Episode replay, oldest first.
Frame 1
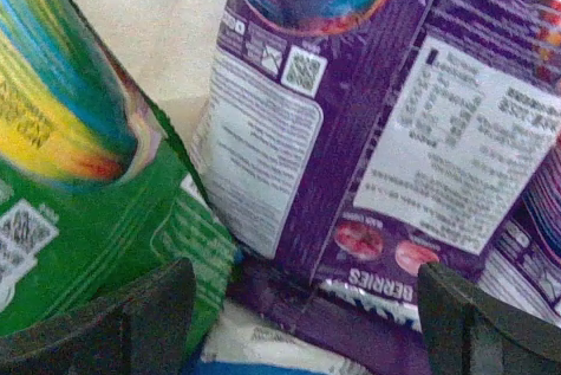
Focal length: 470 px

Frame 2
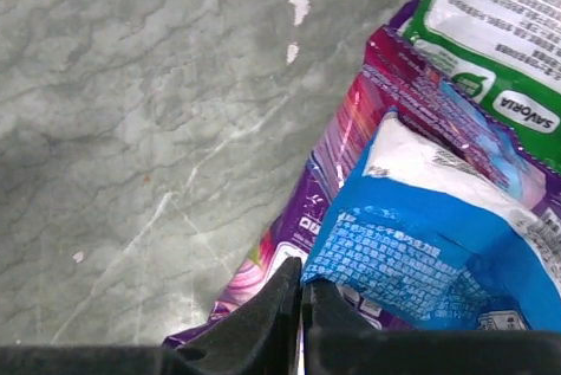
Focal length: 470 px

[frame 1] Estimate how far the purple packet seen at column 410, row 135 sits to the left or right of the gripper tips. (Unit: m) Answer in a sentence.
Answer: Taken left-right from the claw, the purple packet seen at column 410, row 135 is located 0.031 m right.
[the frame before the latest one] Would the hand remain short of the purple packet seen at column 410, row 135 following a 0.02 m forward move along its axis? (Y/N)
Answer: Y
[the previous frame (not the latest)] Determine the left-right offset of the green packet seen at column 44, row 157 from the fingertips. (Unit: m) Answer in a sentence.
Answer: Relative to the jaws, the side-to-side position of the green packet seen at column 44, row 157 is 0.065 m left.
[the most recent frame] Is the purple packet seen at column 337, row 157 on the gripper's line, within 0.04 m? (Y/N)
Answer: Y
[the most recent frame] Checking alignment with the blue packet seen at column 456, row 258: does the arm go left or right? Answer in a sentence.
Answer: The blue packet seen at column 456, row 258 is positioned to the gripper's right.
